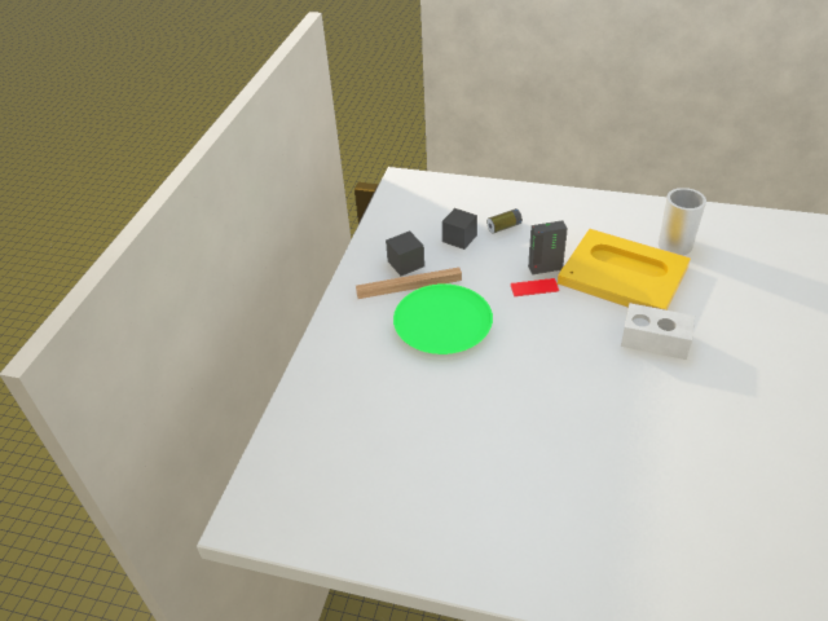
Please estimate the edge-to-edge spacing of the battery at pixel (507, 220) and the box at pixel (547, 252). 8.6 cm.
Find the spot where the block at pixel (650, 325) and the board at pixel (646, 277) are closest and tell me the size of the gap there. 2.1 cm.
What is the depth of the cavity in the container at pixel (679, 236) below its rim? 8.0 cm.
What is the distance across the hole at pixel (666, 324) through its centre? 2.4 cm.
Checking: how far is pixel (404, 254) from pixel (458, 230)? 10.0 cm.
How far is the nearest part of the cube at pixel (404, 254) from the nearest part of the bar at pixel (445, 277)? 1.8 cm.
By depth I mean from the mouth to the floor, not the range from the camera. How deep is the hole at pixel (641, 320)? 0.7 cm.
